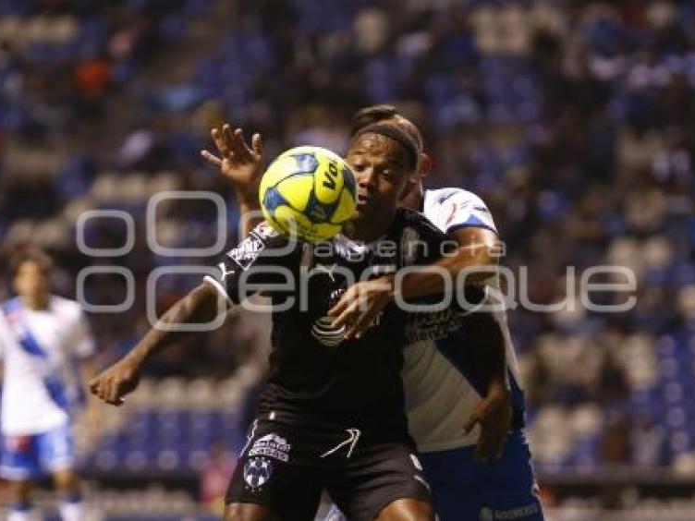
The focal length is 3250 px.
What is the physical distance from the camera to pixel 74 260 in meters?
43.0

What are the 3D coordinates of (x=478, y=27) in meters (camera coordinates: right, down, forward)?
(1.90, -3.39, 47.16)

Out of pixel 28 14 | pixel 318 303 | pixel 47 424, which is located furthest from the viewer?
pixel 28 14

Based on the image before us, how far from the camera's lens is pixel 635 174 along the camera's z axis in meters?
41.2

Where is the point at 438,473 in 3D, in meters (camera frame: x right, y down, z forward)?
(0.41, 0.95, 14.57)

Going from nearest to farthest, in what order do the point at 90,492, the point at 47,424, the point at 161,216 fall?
the point at 47,424, the point at 90,492, the point at 161,216

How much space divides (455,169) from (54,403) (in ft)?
52.4

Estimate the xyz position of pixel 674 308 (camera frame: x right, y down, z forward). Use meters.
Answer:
(3.77, 0.55, 37.51)

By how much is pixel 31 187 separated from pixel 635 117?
942cm

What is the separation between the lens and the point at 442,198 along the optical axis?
47.6 ft

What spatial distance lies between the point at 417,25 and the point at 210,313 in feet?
112

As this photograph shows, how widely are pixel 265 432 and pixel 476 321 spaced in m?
1.20

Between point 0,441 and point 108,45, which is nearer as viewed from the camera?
point 0,441

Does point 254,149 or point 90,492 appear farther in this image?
point 90,492

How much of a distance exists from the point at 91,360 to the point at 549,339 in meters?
10.6

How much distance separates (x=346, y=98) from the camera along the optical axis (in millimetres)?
44531

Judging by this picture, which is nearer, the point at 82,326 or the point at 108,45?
the point at 82,326

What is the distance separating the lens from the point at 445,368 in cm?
1430

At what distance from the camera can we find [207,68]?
50.1 meters

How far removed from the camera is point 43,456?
26945 mm

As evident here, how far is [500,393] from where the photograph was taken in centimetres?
1389

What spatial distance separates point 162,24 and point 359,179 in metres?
39.5

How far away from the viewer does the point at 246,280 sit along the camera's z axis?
1316 cm
